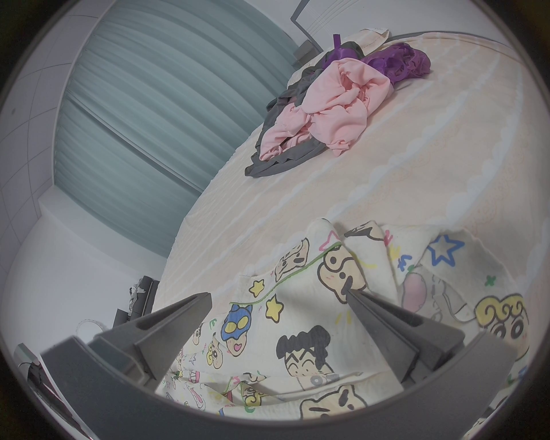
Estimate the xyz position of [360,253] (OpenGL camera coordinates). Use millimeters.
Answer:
(57, -22, -89)

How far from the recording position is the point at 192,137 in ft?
3.949

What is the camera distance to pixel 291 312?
0.108m

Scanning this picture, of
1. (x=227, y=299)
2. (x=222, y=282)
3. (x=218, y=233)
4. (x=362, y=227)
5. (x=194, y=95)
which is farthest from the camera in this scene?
(x=194, y=95)

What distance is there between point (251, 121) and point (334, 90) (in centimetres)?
129.9

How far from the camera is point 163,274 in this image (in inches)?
33.29

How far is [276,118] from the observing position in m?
0.319

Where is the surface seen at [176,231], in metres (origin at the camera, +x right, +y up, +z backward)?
(-1.366, -0.161, -1.819)

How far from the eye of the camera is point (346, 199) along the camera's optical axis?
0.487 ft

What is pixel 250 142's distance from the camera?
78.0 centimetres

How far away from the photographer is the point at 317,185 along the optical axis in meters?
0.194

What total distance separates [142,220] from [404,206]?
2.430 metres

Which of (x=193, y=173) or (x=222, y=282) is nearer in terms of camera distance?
(x=222, y=282)

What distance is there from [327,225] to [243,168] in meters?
0.513

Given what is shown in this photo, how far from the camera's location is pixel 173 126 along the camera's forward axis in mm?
1095

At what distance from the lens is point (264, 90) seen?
1.061m

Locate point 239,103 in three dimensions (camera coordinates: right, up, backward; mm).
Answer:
(-315, 1038, -1097)

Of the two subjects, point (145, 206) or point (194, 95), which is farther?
point (145, 206)

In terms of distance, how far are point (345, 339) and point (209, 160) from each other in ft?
5.338

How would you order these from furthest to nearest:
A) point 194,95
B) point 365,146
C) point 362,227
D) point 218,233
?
1. point 194,95
2. point 218,233
3. point 365,146
4. point 362,227

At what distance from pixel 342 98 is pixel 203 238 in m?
0.516

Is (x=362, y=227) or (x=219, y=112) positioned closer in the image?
(x=362, y=227)

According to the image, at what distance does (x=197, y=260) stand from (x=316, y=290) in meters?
0.408
